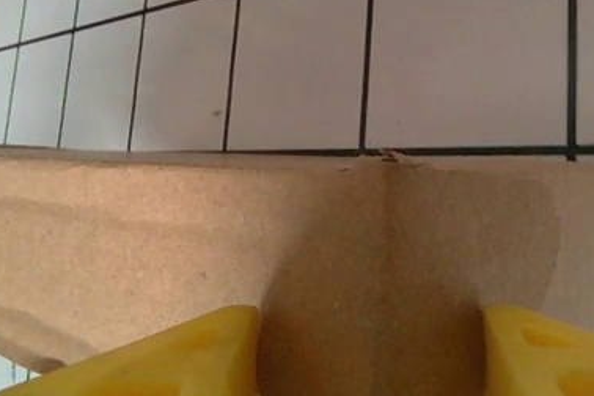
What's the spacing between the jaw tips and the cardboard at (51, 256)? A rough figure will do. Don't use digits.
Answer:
eight centimetres
